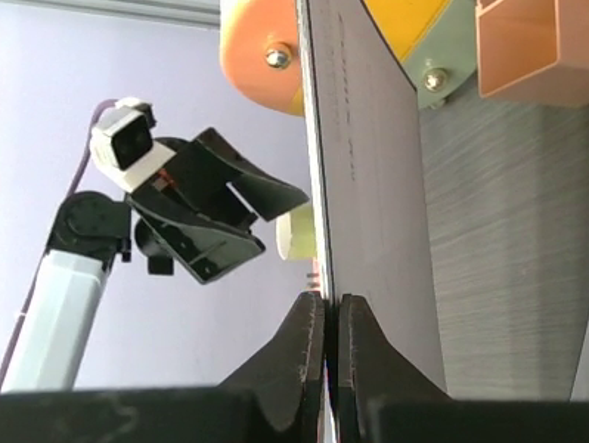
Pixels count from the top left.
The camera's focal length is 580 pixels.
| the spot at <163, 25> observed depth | 994 millimetres. |
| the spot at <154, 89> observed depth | 966 millimetres. |
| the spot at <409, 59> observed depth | 509 millimetres. |
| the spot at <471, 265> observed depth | 567 millimetres. |
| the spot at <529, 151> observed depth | 484 millimetres. |
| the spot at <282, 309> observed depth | 935 millimetres. |
